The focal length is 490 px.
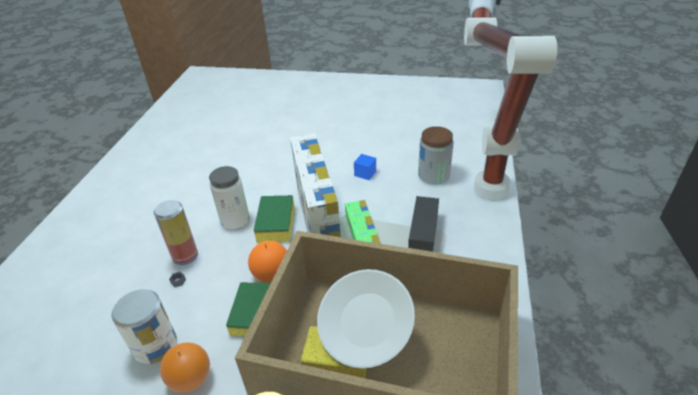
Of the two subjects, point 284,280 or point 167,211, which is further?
point 167,211

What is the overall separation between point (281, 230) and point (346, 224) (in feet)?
0.466

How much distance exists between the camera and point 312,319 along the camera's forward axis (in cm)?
87.5

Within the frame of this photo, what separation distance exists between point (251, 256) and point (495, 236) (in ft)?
1.624

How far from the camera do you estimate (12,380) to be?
0.815 meters

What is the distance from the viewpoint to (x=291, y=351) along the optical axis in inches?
32.60

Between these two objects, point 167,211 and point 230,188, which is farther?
point 230,188

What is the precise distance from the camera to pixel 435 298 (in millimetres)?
884

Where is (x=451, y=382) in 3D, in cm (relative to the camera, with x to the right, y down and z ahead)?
(16.0, 28.9, 77.4)

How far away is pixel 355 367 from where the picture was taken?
2.489 feet

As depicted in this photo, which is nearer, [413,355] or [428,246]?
[413,355]

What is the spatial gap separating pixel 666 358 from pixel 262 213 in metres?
1.370

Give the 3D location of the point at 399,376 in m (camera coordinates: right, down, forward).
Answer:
(0.080, 0.284, 0.785)

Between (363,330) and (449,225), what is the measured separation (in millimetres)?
353

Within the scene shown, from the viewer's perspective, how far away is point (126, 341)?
786mm

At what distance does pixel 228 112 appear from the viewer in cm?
144.9

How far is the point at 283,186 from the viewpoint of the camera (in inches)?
46.15
